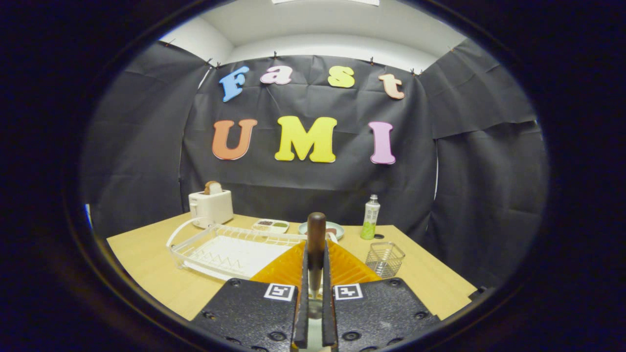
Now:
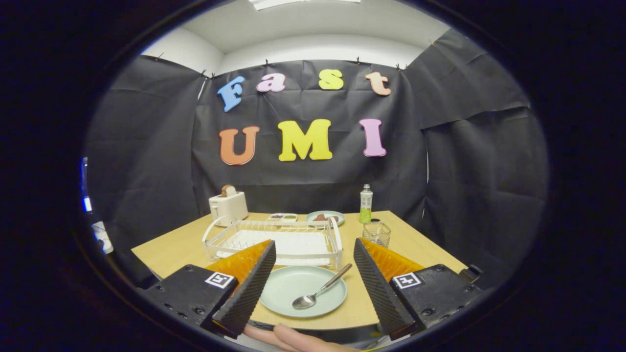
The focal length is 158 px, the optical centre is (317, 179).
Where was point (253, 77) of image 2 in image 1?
[259, 68]
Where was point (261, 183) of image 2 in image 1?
[252, 182]
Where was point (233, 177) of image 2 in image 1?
[222, 173]
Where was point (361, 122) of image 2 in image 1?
[370, 125]
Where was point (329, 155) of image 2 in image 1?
[332, 158]
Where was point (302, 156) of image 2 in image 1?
[301, 157]
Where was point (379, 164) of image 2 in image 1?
[386, 173]
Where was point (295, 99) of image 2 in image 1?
[300, 93]
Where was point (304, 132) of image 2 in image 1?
[306, 130]
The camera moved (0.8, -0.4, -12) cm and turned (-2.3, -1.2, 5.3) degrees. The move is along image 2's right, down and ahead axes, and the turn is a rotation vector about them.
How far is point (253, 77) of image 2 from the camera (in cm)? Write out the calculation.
Match in image 1: (259, 68)
Lens distortion: too large to triangulate
Estimated depth ≈ 88.4 cm
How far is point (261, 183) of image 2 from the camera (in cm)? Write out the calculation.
Match in image 1: (252, 182)
Lens distortion: small
Corrected for the turn = (252, 182) rotated by (2.3, 1.2, -5.3) degrees = (256, 181)
Disparity in x = 256 − 261 = -5 px, too small to triangulate
Estimated depth ≈ 96.3 cm
